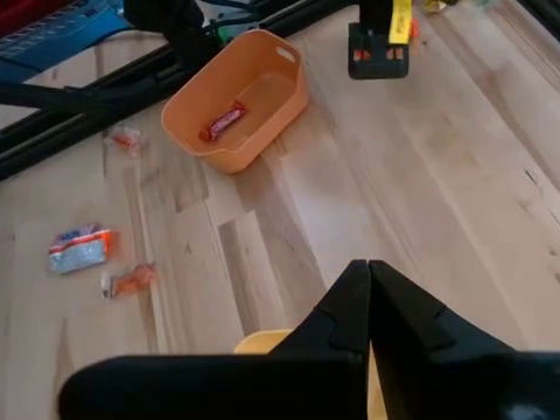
**gripper needs to line up with the orange bin at (242, 99) — move left or right?**
left

**Which sideways direction, as seen in the image, moves the gripper toward the red candy?**
left

**Is 20 cm of forward travel too little to carry the fingertips to the point where they line up with the orange bin at (242, 99)? Return a boolean.**
true

